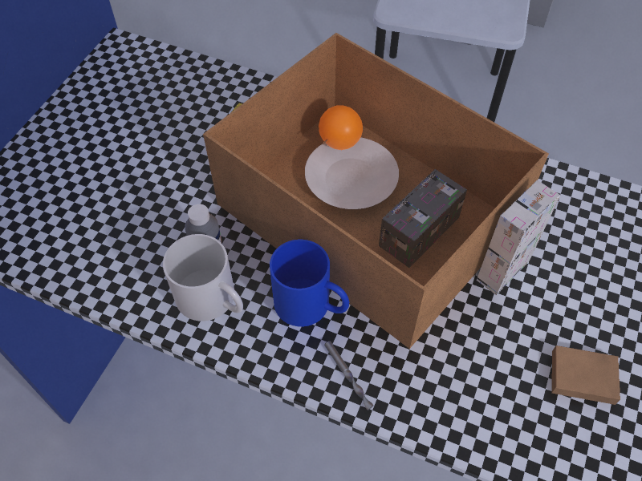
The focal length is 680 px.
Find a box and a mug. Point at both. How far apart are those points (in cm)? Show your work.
Box: pixel (421, 217), depth ~ 102.5 cm
Mug: pixel (302, 272), depth ~ 103.8 cm
Gap in the image plane ~ 19.8 cm
Depth gap = 103.8 - 102.5 = 1.3 cm
Distance = sqrt(gap in the image plane**2 + depth gap**2) = sqrt(19.8**2 + 1.3**2) = 19.8 cm
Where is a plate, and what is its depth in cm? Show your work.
Location: (352, 175)
Opposite edges: (305, 180), (398, 168)
Size in pixels = sqrt((398 - 305)**2 + (180 - 168)**2) = 94 px
Actual size ~ 15.8 cm
Distance = focal length * actual size / size in pixels = 680 * 15.8 / 94 = 114.3 cm
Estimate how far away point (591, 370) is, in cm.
94.9
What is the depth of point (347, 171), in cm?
116.8
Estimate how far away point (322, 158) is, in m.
1.172
